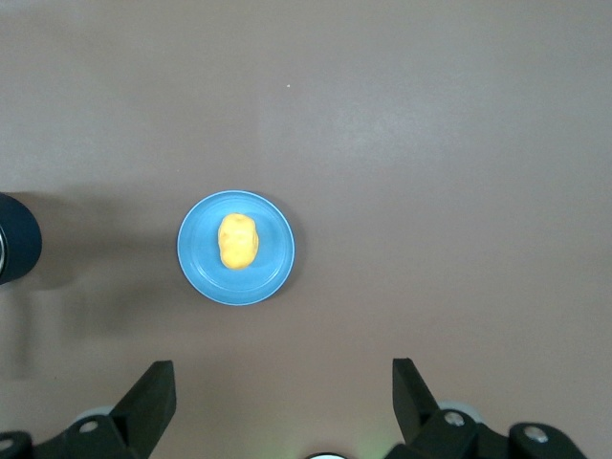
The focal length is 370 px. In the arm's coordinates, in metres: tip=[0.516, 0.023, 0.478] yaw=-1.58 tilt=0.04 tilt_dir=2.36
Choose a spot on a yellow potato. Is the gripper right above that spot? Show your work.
Yellow potato: pixel (239, 239)
Where the gripper would land: (307, 224)
Gap right in the picture ≈ -0.107 m
Gap up in the picture ≈ -0.014 m
Picture right, in the arm's axes = (cos(yaw), sin(yaw)) = (cos(-1.58), sin(-1.58)) = (-0.009, -1.000)
Picture up, in the arm's axes = (-sin(yaw), cos(yaw)) = (1.000, -0.009)
Move = gap right × picture right + gap up × picture up = -0.107 × (-0.009, -1.000) + (-0.014) × (1.000, -0.009) = (-0.013, 0.107) m
New position = tip + move = (0.516, 0.023) + (-0.013, 0.107) = (0.503, 0.130) m
Distance to move = √((-0.013)² + 0.107²) = 0.108 m
Lined up (within 0.02 m)? 0.108 ≥ 0.02, so no
